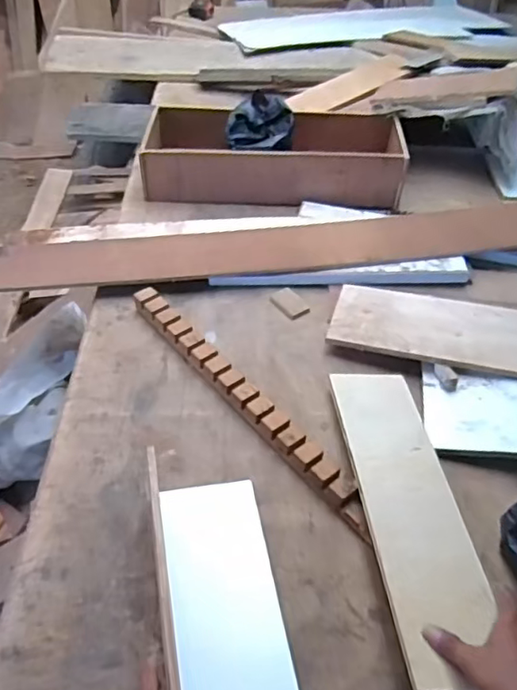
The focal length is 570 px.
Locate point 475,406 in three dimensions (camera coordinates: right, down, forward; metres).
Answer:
(0.328, 0.094, 0.885)

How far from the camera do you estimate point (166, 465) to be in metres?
0.81

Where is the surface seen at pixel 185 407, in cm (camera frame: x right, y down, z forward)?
(-11.4, 9.8, 88.1)

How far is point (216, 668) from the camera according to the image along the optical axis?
640 millimetres

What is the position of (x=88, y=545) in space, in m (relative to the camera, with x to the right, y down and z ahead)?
(-0.221, 0.261, 0.720)

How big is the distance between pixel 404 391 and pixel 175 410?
1.161 ft

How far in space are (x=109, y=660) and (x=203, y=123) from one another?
1.19 metres

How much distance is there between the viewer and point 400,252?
3.765 feet

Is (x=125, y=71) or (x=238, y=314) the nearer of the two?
(x=238, y=314)

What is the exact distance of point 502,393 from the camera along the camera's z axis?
888 mm

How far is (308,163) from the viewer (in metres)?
1.23

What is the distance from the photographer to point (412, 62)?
1.58 meters

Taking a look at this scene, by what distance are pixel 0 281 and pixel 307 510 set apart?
66.9 centimetres

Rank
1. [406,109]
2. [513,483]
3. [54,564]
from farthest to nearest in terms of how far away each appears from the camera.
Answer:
[406,109], [513,483], [54,564]

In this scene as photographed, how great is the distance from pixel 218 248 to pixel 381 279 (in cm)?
32.0

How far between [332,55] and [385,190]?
0.71 metres

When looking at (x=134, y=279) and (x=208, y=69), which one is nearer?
(x=134, y=279)

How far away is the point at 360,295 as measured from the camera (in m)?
1.04

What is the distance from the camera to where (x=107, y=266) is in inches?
42.21

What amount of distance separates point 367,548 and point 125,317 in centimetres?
56.8

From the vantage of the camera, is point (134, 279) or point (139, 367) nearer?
point (139, 367)

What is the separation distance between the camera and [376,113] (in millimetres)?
1330

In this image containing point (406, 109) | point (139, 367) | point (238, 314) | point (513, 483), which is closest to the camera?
point (513, 483)
